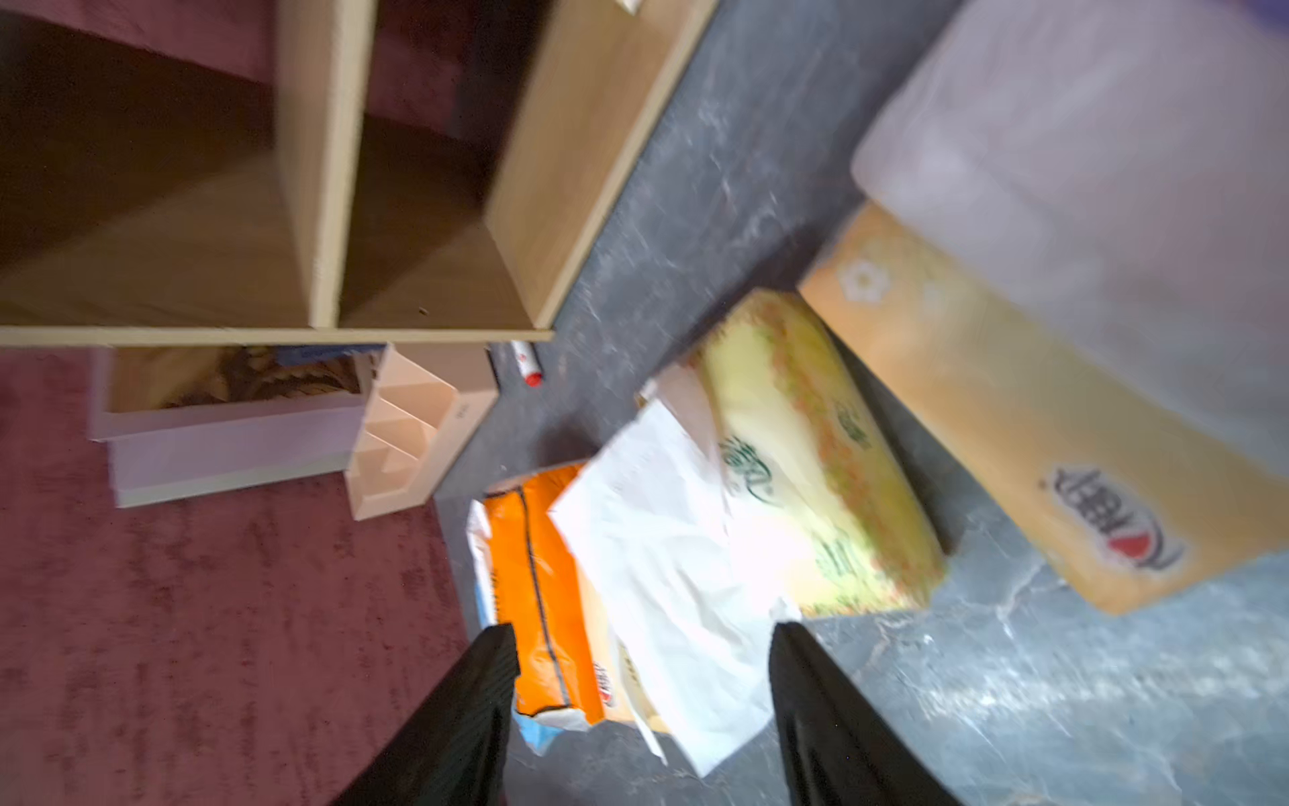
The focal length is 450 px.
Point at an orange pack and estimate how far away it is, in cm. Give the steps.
Location: (534, 566)
Edges: (495, 603), (579, 595)
Span in pixels = sqrt((579 - 495)^2 + (603 - 595)^2) = 84 px
Actual span: about 5.8 cm
Distance = focal length * actual span / span in pixels = 450 * 5.8 / 84 = 31.1 cm
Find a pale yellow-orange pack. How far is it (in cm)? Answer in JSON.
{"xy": [1143, 508], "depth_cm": 10.9}
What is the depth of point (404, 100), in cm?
53.1
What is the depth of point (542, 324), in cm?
37.3
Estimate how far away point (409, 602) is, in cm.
64.3
